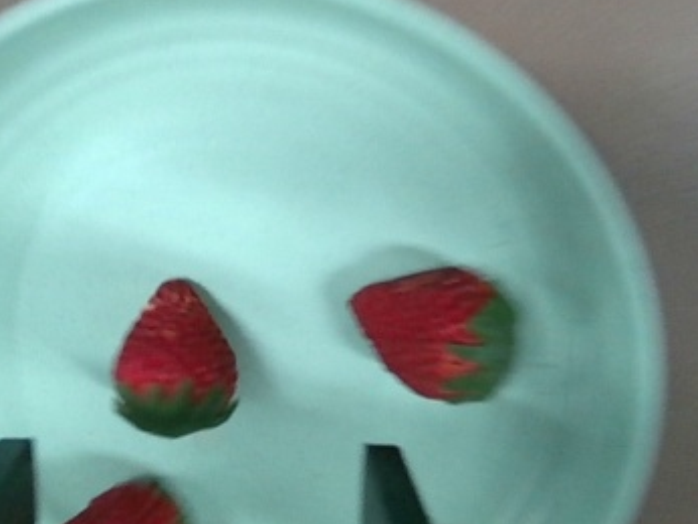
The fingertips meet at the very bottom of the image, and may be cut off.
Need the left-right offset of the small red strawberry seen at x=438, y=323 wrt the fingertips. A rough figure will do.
From here, 2 inches right.

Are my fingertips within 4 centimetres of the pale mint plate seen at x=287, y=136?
no

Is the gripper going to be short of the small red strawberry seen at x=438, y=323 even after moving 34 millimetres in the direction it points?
no

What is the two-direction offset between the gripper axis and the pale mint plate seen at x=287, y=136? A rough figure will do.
You'd move 1 inch right and 3 inches up.

